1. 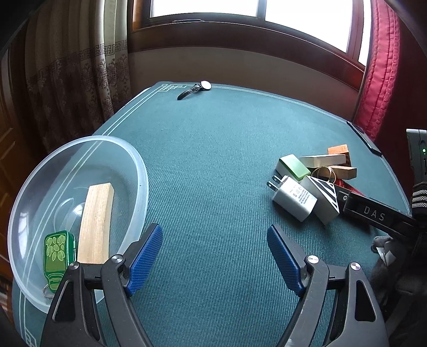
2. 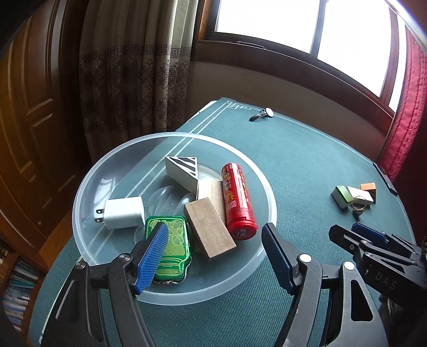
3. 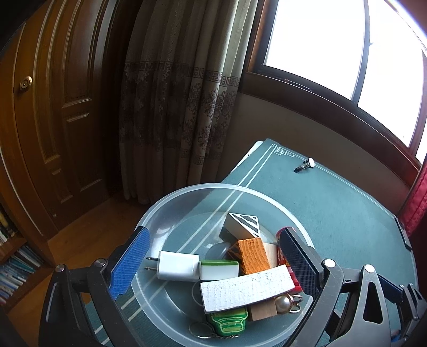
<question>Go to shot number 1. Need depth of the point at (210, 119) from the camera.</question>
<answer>About 282 millimeters from the camera.</answer>
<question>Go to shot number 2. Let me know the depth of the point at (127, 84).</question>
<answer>Its depth is about 602 millimeters.</answer>
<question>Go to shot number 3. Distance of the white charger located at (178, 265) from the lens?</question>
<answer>I'd estimate 148 millimeters.</answer>
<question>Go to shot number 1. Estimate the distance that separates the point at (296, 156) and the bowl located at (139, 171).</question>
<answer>Looks like 220 millimeters.</answer>
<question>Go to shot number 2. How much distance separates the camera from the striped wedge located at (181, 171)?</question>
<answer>192 millimeters or so.</answer>
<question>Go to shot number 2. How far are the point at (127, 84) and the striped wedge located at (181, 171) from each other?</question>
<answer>Just about 707 millimeters.</answer>
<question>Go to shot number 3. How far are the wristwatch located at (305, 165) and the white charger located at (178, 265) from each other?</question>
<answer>Roughly 420 millimeters.</answer>
